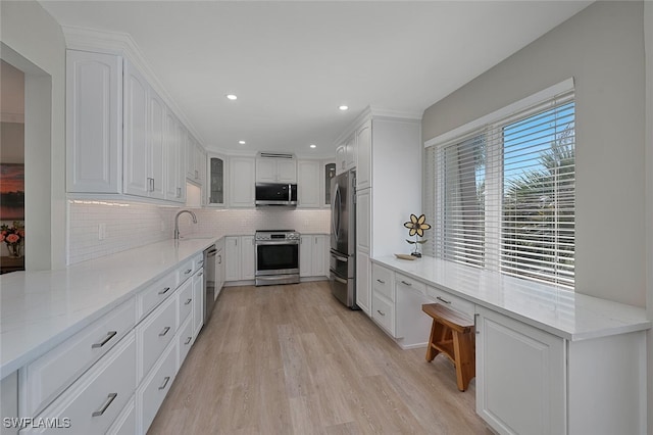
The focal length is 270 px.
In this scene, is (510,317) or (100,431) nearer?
(100,431)

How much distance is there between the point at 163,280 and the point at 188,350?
93 cm

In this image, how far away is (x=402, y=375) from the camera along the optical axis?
7.13ft

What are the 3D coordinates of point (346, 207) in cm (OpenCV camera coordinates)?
(27, -13, 368)

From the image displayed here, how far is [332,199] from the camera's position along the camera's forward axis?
4266 millimetres

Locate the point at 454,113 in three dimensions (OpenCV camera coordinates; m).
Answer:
(1.26, -1.02, 2.69)

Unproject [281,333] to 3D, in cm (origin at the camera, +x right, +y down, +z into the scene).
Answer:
(-49, 126, 297)

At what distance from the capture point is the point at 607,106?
58.5 inches

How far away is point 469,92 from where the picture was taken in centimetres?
249

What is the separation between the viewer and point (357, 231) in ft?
11.5

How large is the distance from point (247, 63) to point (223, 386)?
2451 mm

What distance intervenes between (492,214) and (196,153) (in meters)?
3.83

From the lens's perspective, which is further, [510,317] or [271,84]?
[271,84]

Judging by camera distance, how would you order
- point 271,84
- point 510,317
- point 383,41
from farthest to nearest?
point 271,84
point 383,41
point 510,317

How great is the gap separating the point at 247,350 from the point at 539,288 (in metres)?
2.39

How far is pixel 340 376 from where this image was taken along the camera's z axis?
216cm

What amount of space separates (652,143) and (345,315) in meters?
3.04

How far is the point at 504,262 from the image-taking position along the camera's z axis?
217 cm

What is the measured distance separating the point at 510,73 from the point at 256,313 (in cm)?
361

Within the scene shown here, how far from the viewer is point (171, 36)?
1793 millimetres

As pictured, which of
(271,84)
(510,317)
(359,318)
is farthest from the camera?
(359,318)

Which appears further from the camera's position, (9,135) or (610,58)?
(9,135)

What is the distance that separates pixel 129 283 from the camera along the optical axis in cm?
141
